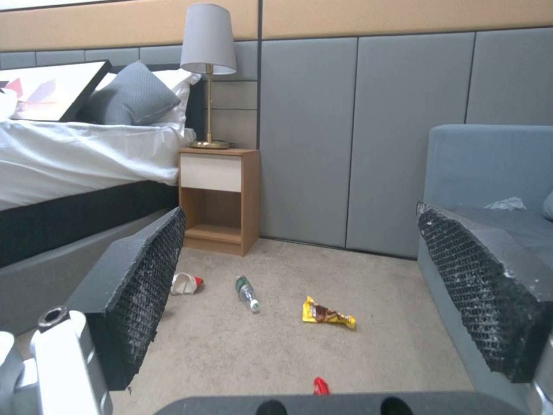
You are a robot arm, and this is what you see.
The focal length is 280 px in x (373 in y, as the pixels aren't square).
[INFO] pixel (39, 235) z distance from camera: 0.91 metres
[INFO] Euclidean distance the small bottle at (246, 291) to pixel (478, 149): 1.11 metres
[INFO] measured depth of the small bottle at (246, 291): 1.11 metres
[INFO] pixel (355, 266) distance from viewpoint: 1.42 metres
